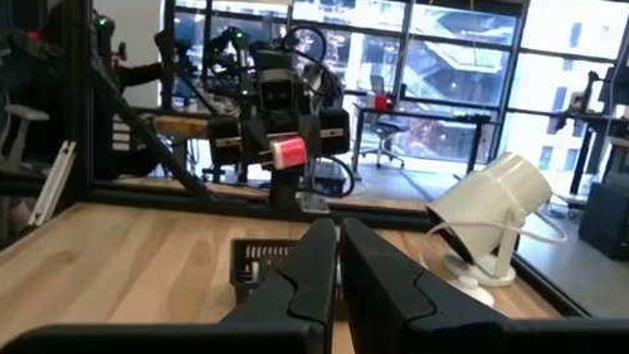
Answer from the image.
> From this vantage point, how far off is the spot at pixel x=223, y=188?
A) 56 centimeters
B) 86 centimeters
B)
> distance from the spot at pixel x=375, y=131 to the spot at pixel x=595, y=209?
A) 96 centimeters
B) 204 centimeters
B)
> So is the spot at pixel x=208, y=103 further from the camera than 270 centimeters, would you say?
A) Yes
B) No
B)
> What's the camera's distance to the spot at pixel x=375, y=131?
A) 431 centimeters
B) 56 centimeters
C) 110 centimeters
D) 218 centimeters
A)
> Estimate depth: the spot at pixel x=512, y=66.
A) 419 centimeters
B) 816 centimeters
A)
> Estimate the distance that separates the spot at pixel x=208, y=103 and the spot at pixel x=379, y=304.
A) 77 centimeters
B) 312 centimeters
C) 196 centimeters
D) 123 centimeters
C)
